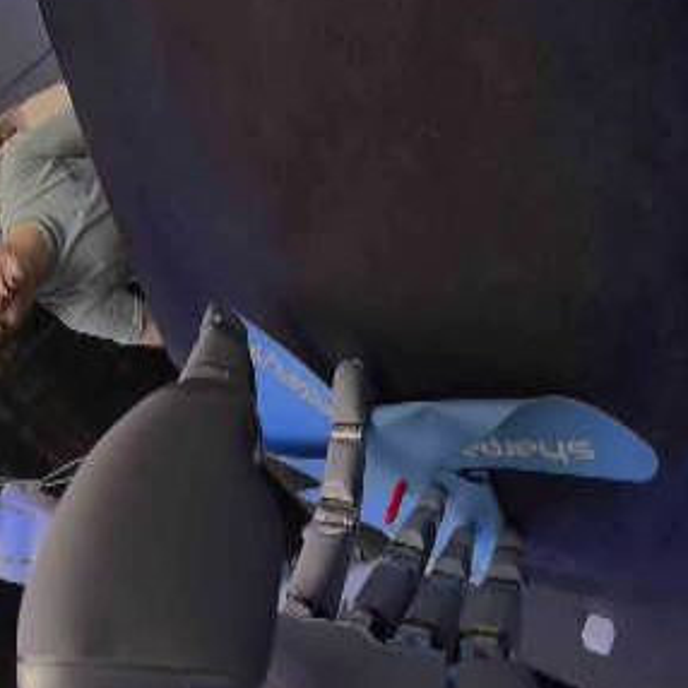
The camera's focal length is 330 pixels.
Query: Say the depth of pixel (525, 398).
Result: 11.3 centimeters.
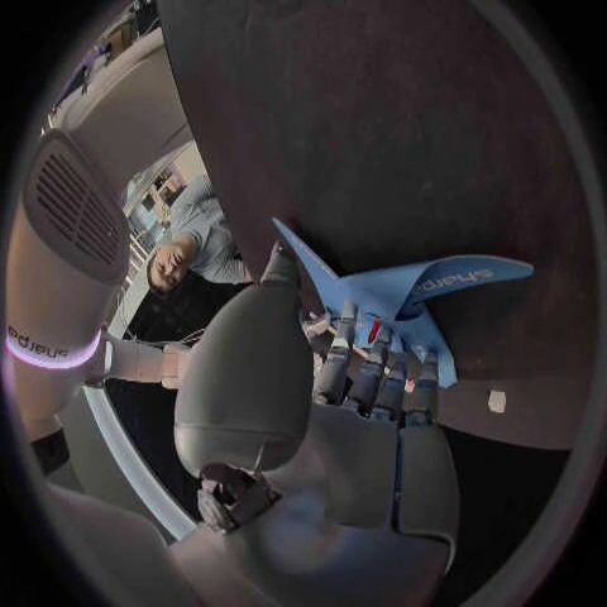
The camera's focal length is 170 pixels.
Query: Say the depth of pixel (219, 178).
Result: 21.7 centimeters.
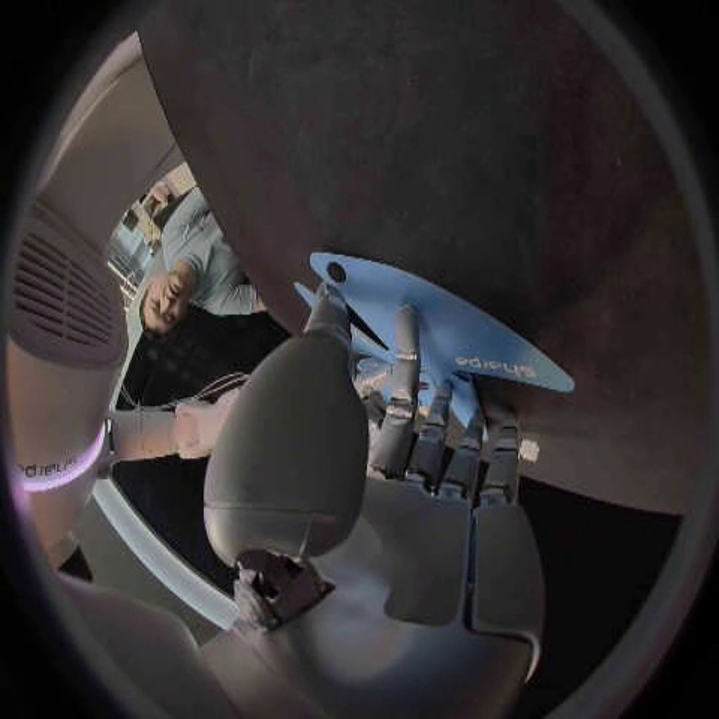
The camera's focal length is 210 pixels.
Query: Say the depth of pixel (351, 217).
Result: 10.7 centimeters.
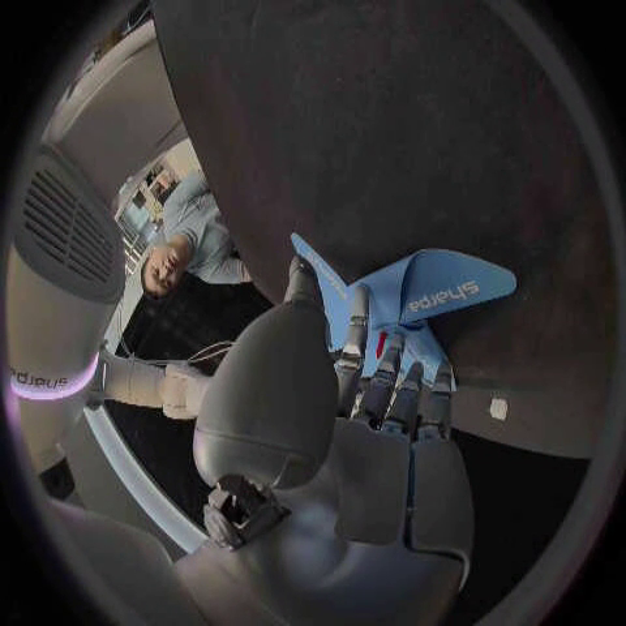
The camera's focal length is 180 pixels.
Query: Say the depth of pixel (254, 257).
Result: 33.5 centimeters.
